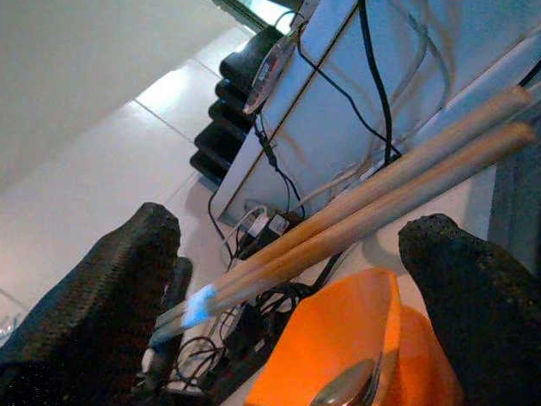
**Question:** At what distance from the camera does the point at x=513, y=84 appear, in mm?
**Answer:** Around 354 millimetres.

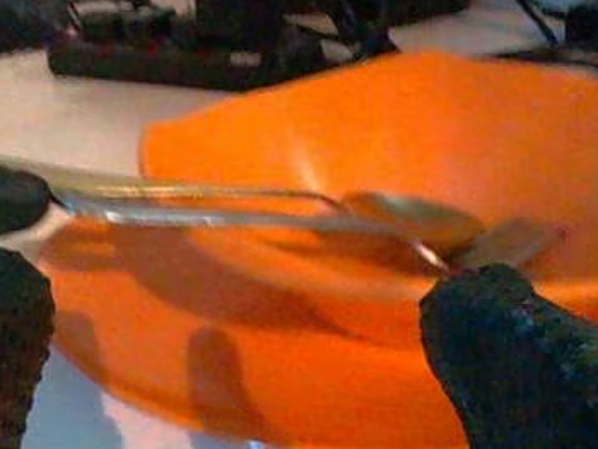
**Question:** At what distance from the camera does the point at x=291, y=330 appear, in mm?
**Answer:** Around 234 millimetres.

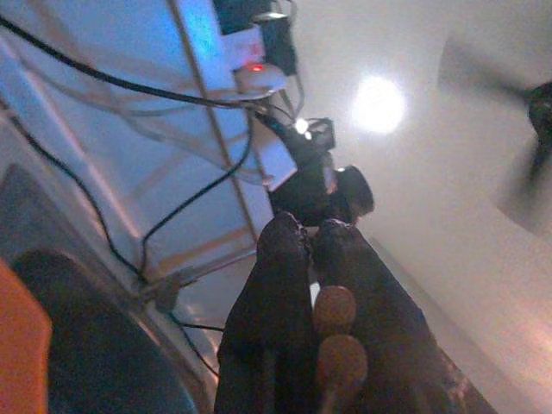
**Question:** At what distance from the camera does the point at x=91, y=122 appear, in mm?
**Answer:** Around 390 millimetres.

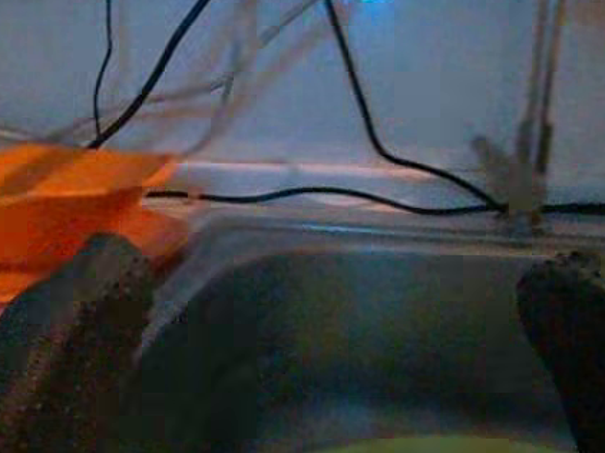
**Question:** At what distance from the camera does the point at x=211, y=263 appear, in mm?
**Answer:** Around 408 millimetres.

